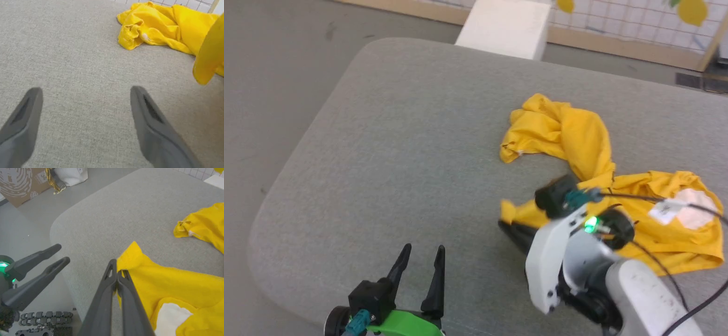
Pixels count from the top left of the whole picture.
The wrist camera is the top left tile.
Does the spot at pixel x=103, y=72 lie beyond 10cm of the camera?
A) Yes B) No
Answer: A
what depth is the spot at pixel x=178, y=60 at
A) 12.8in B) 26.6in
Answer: A
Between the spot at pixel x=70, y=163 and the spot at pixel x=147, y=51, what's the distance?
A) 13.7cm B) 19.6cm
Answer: B
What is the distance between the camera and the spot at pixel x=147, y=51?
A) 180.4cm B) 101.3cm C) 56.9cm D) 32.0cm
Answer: D
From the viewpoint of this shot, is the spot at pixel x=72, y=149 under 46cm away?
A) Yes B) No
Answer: A
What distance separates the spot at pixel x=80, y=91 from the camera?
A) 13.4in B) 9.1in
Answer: B
